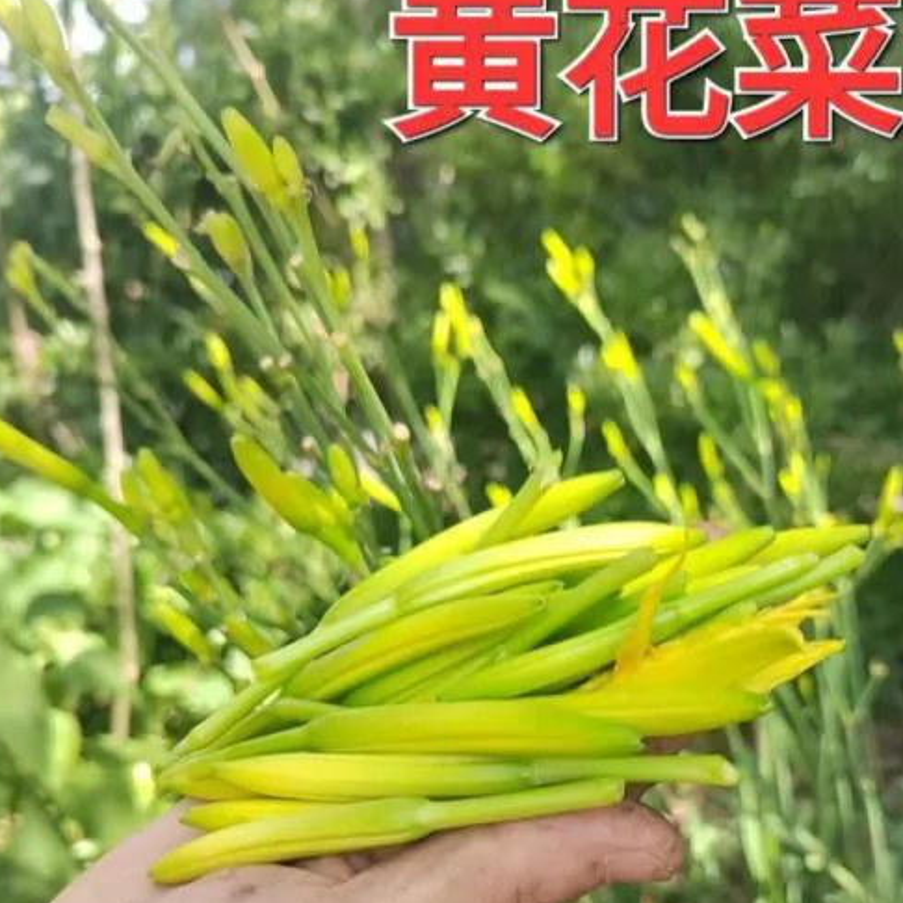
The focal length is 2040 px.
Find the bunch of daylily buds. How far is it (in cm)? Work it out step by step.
Position in the image: (504, 679)
Edges: (175, 790), (861, 550)
Span in pixels = √((861 − 175)² + (790 − 550)²) = 727 px
Actual span ≈ 17.0 cm
Distance from the camera = focal length × actual span / span in pixels = 2040 × 17.0 / 727 = 47.7 cm
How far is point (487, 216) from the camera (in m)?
0.683
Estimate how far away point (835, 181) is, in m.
0.679
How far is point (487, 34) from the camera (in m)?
0.574
